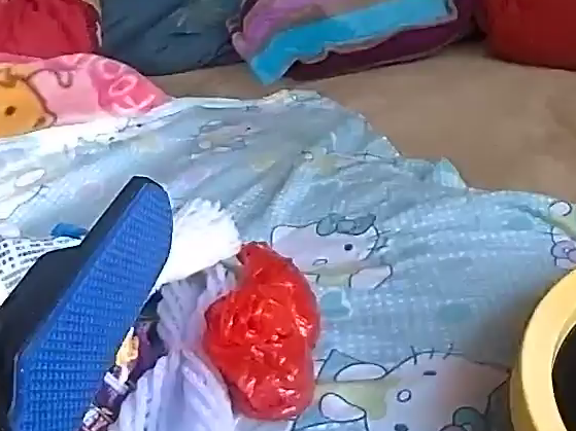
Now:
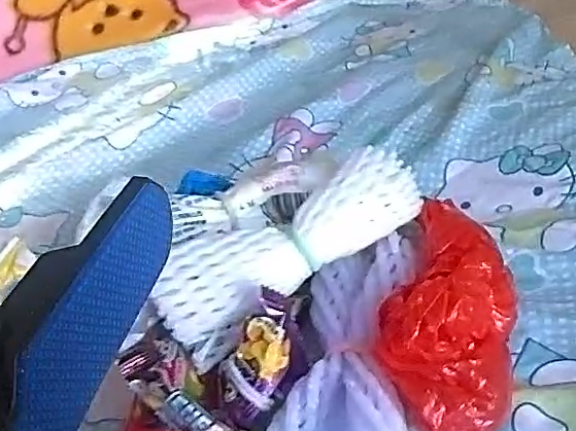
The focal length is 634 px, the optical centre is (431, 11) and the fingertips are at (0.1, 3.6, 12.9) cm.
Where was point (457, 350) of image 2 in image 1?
[263, 338]
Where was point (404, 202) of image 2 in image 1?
[225, 239]
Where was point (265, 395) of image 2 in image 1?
[121, 381]
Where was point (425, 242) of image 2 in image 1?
[244, 272]
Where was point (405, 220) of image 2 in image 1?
[228, 255]
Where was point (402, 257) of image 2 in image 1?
[227, 284]
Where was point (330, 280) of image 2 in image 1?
[170, 301]
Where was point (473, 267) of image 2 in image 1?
[279, 284]
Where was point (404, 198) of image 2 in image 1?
[225, 236]
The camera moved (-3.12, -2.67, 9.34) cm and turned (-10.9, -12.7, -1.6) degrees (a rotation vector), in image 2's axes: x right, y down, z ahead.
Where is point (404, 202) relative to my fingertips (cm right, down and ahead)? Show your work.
In image 1: (225, 239)
Lens distortion: too large to triangulate
Depth ≈ 29.1 cm
Right of the camera ≈ -1.3 cm
Down from the camera ≈ 9.0 cm
Offset = (right, down, depth) − fingertips = (-1.3, 9.0, 29.1) − (0.1, 3.6, 12.9) = (-1.4, 5.4, 16.2) cm
Between the fingers? no
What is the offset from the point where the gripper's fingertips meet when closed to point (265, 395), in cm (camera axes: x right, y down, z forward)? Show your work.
In image 1: (121, 381)
Lens distortion: too large to triangulate
Depth ≈ 21.7 cm
Right of the camera ≈ -6.8 cm
Down from the camera ≈ 15.7 cm
Offset = (right, down, depth) − fingertips = (-6.8, 15.7, 21.7) − (0.1, 3.6, 12.9) = (-6.9, 12.1, 8.8) cm
Between the fingers? no
